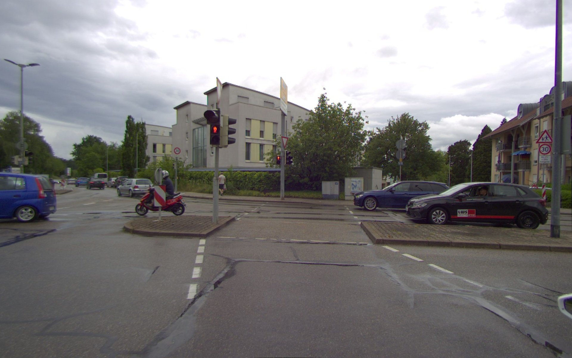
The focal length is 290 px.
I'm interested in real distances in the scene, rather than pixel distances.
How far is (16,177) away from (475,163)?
288 ft

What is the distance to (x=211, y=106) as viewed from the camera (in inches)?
313

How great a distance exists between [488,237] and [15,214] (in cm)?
1241

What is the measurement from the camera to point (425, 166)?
38.6m

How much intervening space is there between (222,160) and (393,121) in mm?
24487

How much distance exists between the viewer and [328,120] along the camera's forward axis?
19.9m

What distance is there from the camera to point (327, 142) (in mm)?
18769

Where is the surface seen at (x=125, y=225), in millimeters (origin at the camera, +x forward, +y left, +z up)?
(7186, 3987, -1035)

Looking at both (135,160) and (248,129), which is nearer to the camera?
(248,129)

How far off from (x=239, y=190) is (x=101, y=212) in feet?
43.9

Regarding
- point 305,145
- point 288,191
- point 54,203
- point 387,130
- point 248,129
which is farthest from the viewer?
point 387,130

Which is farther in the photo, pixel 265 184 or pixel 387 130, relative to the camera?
pixel 387 130

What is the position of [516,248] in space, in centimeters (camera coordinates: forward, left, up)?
(610, -475, -135)

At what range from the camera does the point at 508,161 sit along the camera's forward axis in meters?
40.3

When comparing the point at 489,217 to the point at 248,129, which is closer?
the point at 489,217

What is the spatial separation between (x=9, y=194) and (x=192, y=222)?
19.0 feet

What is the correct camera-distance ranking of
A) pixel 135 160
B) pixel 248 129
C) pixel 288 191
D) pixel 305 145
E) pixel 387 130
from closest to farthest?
pixel 305 145, pixel 288 191, pixel 248 129, pixel 387 130, pixel 135 160

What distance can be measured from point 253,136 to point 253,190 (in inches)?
611

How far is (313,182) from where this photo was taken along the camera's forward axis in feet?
70.2

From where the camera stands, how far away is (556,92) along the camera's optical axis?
729 centimetres

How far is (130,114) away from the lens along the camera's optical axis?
5928 cm

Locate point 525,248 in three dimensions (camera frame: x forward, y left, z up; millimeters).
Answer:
(6121, -4946, -1357)

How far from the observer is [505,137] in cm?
4243
